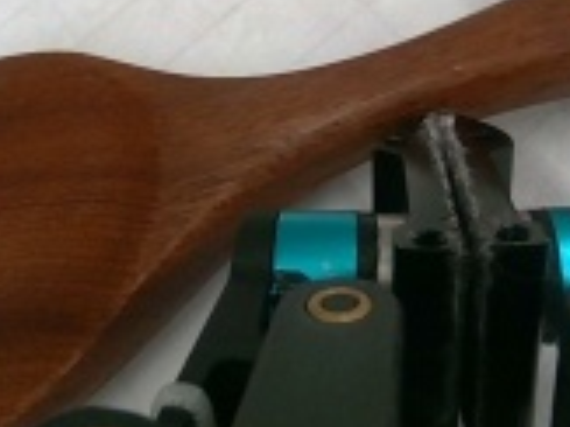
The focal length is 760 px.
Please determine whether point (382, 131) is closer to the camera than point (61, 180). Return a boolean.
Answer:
True
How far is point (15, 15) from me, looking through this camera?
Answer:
16.8 centimeters
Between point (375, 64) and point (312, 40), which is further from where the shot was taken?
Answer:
Point (312, 40)
